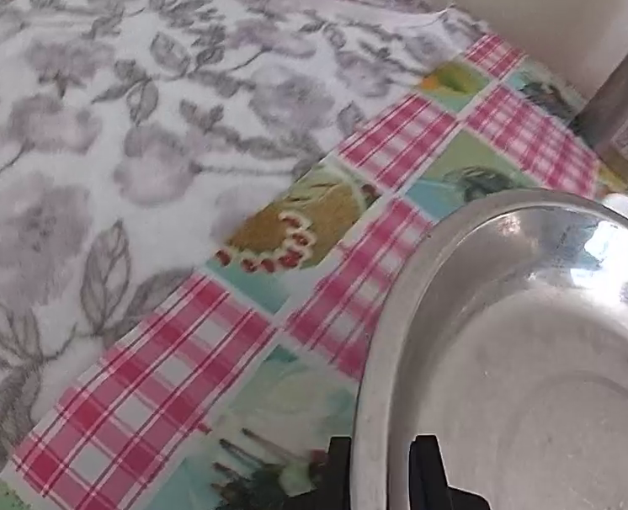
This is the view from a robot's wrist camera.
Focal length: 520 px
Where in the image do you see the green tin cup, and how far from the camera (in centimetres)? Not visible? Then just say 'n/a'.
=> n/a
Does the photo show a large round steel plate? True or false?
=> true
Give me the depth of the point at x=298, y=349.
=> Its depth is about 22.8cm.
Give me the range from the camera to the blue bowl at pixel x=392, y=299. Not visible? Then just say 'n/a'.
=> n/a
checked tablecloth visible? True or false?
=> true
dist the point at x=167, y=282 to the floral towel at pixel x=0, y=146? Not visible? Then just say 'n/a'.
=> Estimated: 13.7cm.
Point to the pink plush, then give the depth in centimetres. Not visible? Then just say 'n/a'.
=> n/a
